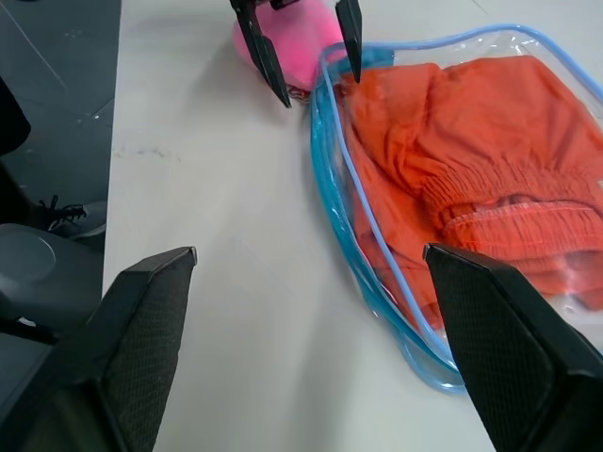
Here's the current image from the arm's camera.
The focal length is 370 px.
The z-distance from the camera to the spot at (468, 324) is 3.1 inches.
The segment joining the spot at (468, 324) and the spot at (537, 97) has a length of 9.4 inches.
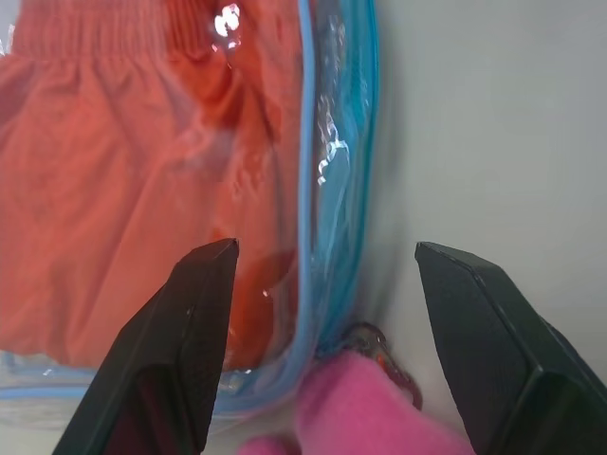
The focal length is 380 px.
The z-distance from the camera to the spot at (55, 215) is 5.9 inches.
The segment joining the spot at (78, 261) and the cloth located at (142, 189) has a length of 1.5 inches.
